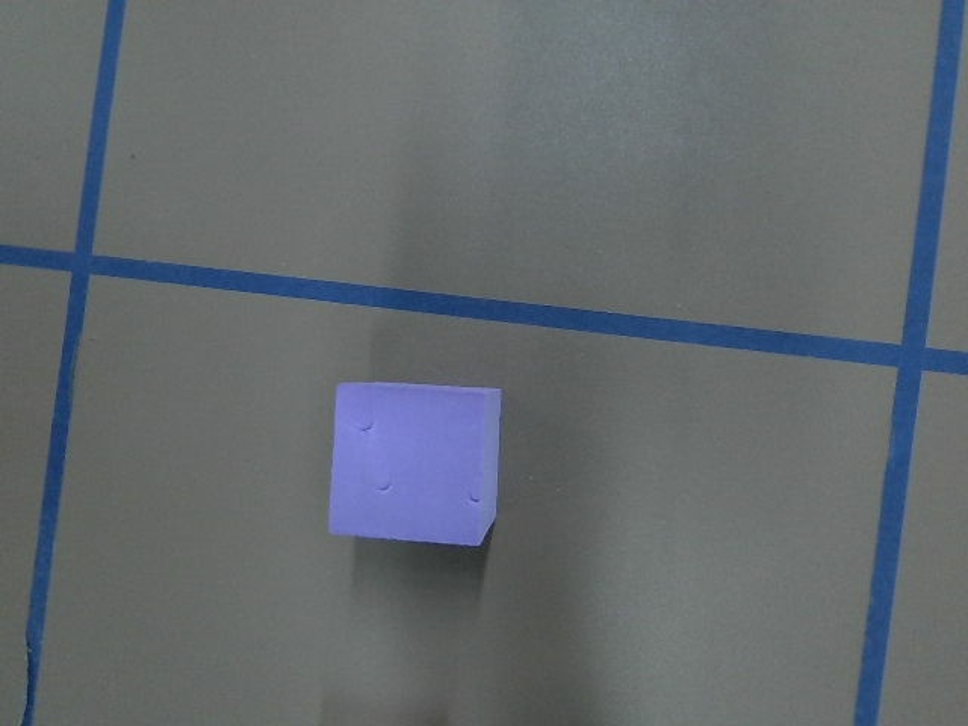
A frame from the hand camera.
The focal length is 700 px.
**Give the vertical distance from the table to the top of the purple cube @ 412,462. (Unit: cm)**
6.2

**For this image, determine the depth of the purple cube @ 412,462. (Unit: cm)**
27.7

